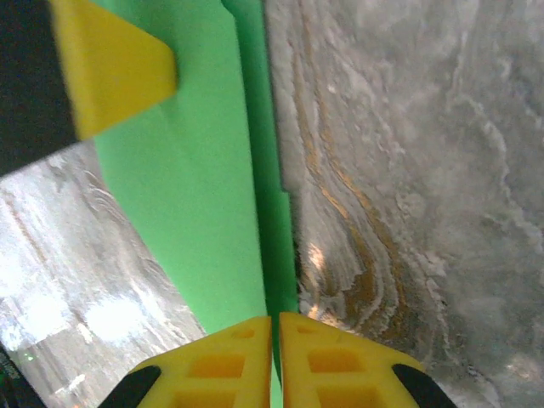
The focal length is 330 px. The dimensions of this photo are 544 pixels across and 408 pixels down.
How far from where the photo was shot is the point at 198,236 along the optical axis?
122mm

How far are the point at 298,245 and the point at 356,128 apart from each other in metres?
0.038

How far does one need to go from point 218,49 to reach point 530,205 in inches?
3.42

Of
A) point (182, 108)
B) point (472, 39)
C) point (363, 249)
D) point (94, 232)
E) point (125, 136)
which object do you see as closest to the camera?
point (472, 39)

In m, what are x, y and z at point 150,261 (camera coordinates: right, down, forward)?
(-0.055, 0.026, 0.149)

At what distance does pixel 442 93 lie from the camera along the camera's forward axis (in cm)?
6.9

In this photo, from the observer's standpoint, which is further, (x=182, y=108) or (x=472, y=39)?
(x=182, y=108)

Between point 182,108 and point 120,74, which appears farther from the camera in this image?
point 182,108

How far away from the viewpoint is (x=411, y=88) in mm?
72

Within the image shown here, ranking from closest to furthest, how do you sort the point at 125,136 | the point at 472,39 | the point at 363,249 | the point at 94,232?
the point at 472,39, the point at 363,249, the point at 125,136, the point at 94,232

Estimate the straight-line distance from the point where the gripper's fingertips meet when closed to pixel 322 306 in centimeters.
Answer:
1.6

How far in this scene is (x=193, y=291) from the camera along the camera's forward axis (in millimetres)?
134

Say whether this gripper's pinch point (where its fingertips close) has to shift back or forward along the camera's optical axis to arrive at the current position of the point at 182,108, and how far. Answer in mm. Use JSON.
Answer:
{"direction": "forward", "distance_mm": 18}

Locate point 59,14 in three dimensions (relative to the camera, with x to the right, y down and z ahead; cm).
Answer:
(-4.9, -4.3, 7.5)

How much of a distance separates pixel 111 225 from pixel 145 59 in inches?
3.66

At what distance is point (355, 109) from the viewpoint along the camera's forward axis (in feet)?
0.264

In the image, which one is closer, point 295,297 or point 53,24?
point 53,24

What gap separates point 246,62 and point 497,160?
0.067 m

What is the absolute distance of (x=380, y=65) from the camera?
0.075 meters

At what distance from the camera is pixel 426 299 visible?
0.082 m

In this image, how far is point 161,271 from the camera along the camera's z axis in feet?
0.480

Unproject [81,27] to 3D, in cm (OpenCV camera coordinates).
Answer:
(-4.5, -4.2, 7.8)

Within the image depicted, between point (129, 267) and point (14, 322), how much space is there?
0.238m

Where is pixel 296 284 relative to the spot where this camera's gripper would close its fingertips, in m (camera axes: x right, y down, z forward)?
(0.006, -0.011, 0.010)

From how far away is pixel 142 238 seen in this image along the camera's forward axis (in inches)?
5.81

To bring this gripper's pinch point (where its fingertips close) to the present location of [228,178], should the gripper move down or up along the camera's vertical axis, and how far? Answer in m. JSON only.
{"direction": "up", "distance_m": 0.044}

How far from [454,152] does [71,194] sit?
18.1cm
